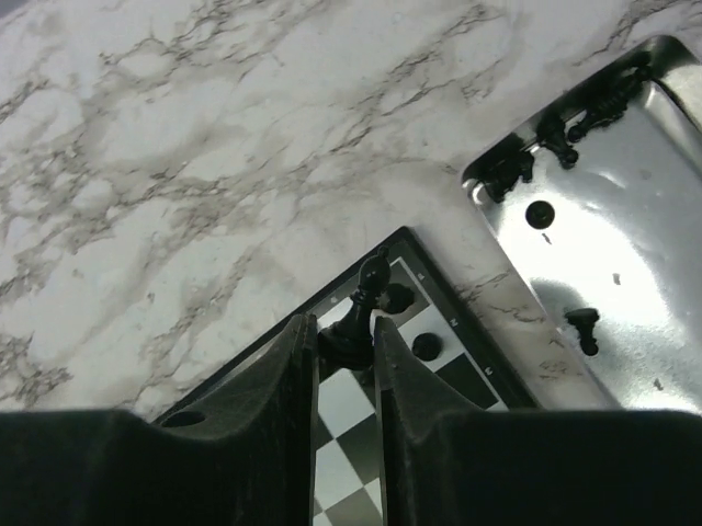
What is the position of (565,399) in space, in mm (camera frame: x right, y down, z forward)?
(117, 74, 254)

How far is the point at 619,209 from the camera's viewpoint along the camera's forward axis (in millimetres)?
247

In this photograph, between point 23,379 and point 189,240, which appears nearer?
point 189,240

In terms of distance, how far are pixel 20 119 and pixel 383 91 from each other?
0.34m

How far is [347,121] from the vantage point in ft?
1.02

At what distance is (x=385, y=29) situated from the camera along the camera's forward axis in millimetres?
304

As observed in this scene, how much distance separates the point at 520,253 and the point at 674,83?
11.2 cm

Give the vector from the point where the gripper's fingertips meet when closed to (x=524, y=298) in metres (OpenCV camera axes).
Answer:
(0.099, 0.000, 0.116)

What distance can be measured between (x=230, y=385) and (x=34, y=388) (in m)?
0.41

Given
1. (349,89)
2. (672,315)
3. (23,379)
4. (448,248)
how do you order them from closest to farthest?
(672,315)
(448,248)
(349,89)
(23,379)

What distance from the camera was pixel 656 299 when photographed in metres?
0.24

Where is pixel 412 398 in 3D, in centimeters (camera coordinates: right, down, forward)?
(1.1, 2.3, 8.1)

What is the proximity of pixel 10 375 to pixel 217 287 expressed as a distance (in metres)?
0.23

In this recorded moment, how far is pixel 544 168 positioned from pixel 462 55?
0.282 ft

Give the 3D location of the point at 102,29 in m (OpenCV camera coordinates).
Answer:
(-0.205, -0.194, 0.397)

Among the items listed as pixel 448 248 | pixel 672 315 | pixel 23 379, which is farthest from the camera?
pixel 23 379

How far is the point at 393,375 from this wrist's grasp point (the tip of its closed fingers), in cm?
5.6

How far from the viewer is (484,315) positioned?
272 millimetres

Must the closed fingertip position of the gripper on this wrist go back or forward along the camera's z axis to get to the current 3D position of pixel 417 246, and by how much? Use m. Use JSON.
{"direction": "forward", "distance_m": 0.125}

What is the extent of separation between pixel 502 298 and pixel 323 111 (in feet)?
0.55

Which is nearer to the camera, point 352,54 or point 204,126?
point 352,54

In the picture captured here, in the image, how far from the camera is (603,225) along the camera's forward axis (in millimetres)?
249

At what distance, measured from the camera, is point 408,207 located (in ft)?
0.96

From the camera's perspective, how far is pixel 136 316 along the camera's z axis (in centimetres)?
36.8

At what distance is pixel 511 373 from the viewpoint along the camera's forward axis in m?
0.25

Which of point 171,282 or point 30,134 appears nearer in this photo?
point 171,282

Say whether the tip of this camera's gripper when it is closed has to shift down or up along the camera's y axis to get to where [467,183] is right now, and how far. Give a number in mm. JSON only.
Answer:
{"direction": "up", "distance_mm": 66}
